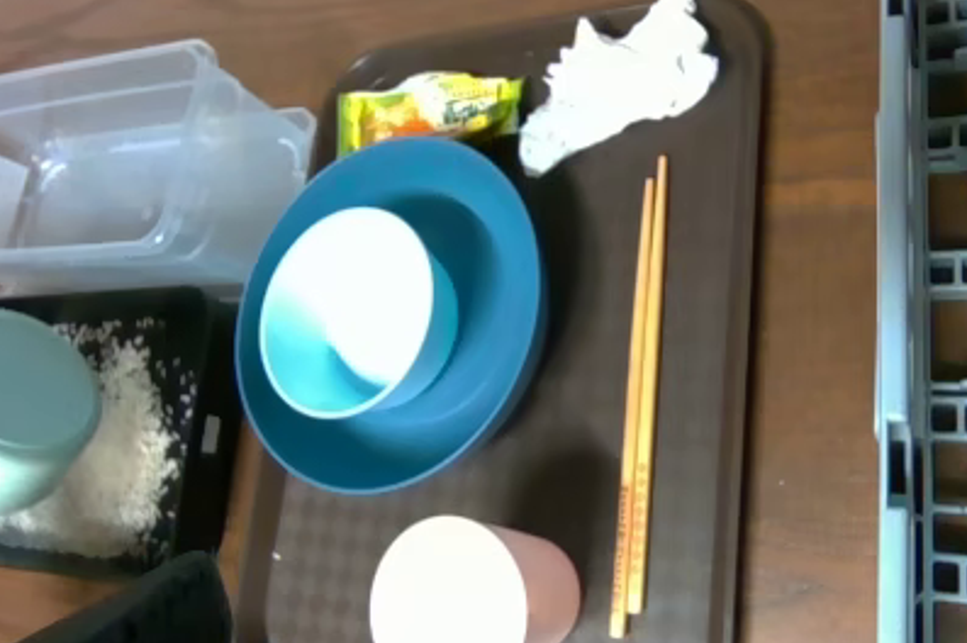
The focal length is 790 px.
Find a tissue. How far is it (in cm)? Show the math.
Pixel: (627, 79)
Edge pixels: (586, 20), (633, 120)
Span in pixels = √((633 − 586)² + (120 − 20)²) = 110 px
Real span ≈ 6.5 cm
Depth = focal length × real span ÷ span in pixels = 790 × 6.5 ÷ 110 = 46.7 cm
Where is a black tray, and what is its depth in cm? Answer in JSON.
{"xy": [174, 339], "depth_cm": 55.4}
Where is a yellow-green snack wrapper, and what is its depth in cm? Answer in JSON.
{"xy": [444, 103], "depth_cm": 49.5}
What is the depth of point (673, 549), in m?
0.388
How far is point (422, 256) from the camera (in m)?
0.428
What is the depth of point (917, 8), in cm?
37.4
